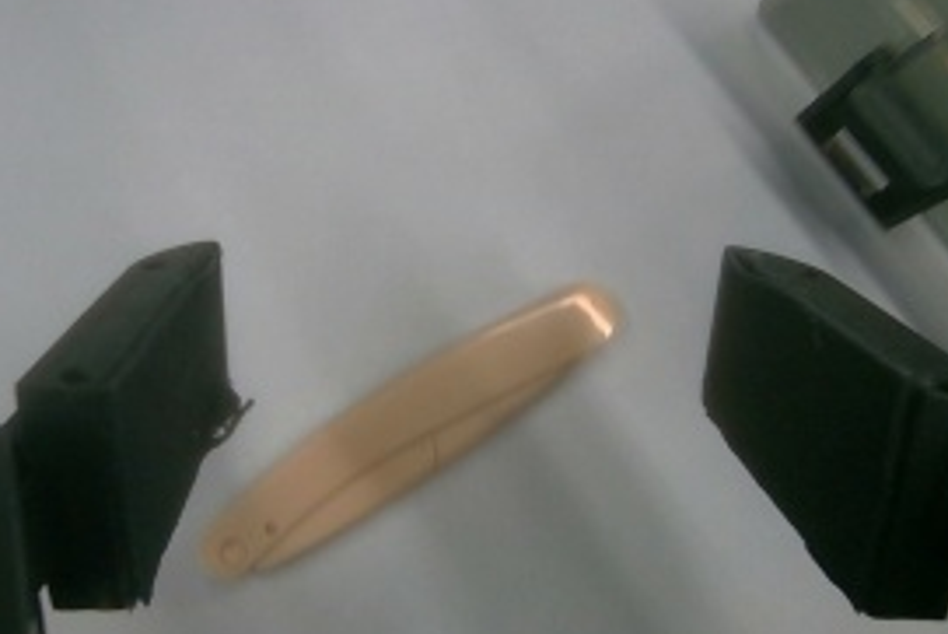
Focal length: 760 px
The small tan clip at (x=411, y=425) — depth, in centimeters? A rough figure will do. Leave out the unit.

13

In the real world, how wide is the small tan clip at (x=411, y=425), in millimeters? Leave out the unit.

17

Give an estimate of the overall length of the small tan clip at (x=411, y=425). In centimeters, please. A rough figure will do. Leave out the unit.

8

